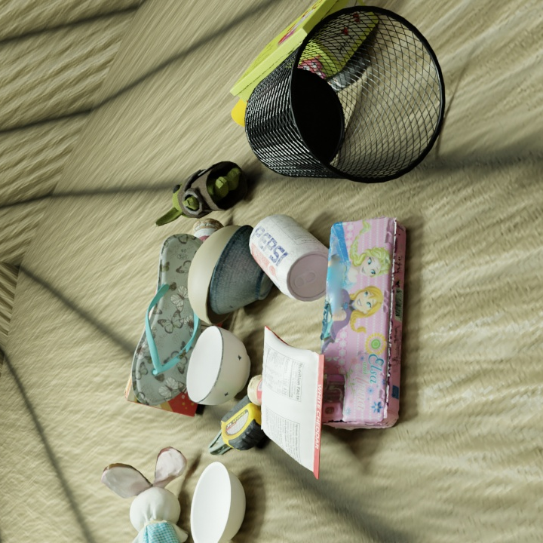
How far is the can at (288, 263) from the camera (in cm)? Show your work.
Edges: (254, 226), (325, 290)
Physical span across the view ≈ 12.5 cm
Apparent span = √((325 - 254)² + (290 - 226)²) = 96 px
Focal length ≈ 690 px
Depth = focal length × physical span / apparent span = 690 × 12.5 / 96 = 89.8 cm
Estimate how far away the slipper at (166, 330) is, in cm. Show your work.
Edges: (192, 234), (152, 405)
Physical span across the view ≈ 26.6 cm
Apparent span = √((192 - 152)² + (405 - 234)²) = 176 px
Depth = focal length × physical span / apparent span = 690 × 26.6 / 176 = 104.3 cm
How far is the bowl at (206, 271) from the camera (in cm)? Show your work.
Edges: (221, 227), (205, 324)
Physical span across the view ≈ 14.4 cm
Apparent span = √((221 - 205)² + (324 - 227)²) = 98 px
Depth = focal length × physical span / apparent span = 690 × 14.4 / 98 = 101.4 cm
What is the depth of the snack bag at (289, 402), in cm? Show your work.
Edges: (266, 327), (316, 478)
Physical span across the view ≈ 17.6 cm
Apparent span = √((316 - 266)² + (478 - 327)²) = 159 px
Depth = focal length × physical span / apparent span = 690 × 17.6 / 159 = 76.4 cm
